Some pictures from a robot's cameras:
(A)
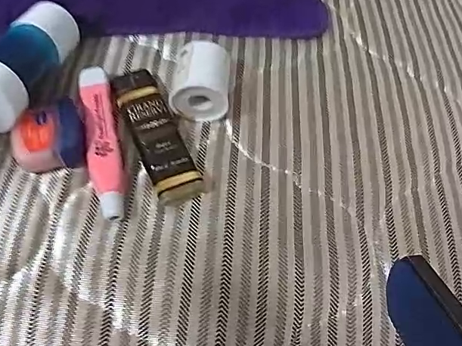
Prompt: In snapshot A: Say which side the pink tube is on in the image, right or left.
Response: left

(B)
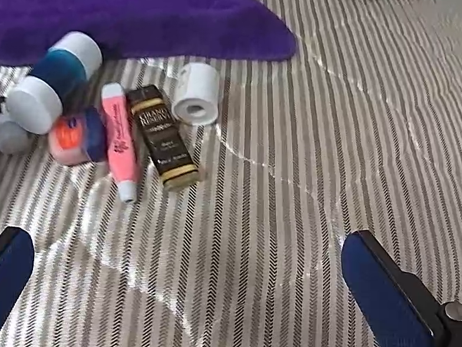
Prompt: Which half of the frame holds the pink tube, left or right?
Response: left

